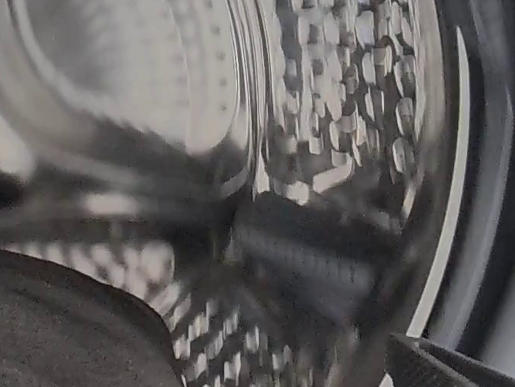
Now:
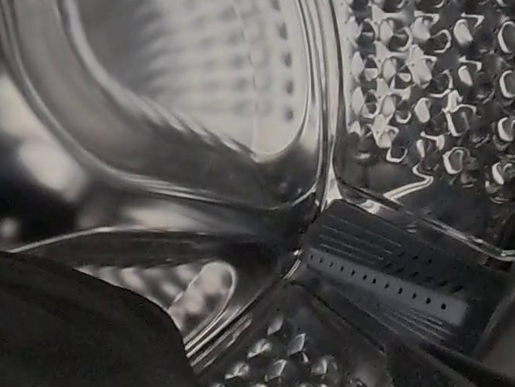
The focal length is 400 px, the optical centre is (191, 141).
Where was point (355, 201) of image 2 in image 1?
[283, 192]
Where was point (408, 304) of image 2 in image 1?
[327, 280]
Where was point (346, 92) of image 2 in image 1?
[272, 89]
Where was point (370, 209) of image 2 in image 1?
[299, 200]
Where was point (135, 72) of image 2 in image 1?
[81, 66]
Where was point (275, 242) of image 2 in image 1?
[211, 226]
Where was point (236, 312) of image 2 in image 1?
[177, 291]
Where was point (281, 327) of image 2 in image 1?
[218, 304]
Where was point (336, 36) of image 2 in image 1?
[263, 37]
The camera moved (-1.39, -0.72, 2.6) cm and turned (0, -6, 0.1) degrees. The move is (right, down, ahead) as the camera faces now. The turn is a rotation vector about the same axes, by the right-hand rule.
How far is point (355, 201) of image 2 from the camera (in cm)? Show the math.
In image 1: (283, 192)
Lens distortion: too large to triangulate
Estimated depth: about 28.6 cm
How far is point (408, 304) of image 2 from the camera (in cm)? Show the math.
In image 1: (327, 280)
Lens distortion: too large to triangulate
Estimated depth: about 19.5 cm
